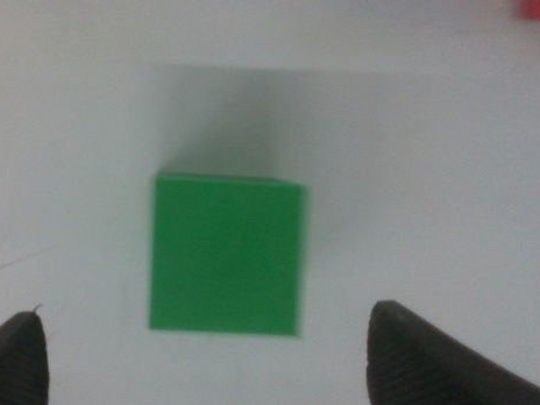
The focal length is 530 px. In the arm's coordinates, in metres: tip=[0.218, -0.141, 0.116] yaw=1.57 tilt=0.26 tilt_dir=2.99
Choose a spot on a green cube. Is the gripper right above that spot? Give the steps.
Green cube: pixel (226, 253)
Going straight down, the gripper lands at: (202, 286)
Gap right in the image ≈ 0.008 m
Gap up in the image ≈ 0.010 m
Image right, in the arm's axes = (cos(yaw), sin(yaw)) = (cos(1.57), sin(1.57)) = (0.001, 1.000)
Image up, in the arm's axes = (-sin(yaw), cos(yaw)) = (-1.000, 0.001)
Move = gap right × image right + gap up × image up = 0.008 × (0.001, 1.000) + 0.010 × (-1.000, 0.001) = (-0.010, 0.008) m
Target = tip + move = (0.218, -0.141) + (-0.010, 0.008) = (0.208, -0.133) m
Length of the move = √((-0.010)² + 0.008²) = 0.013 m
Lined up (within 0.02 m)? 0.013 < 0.02, so yes
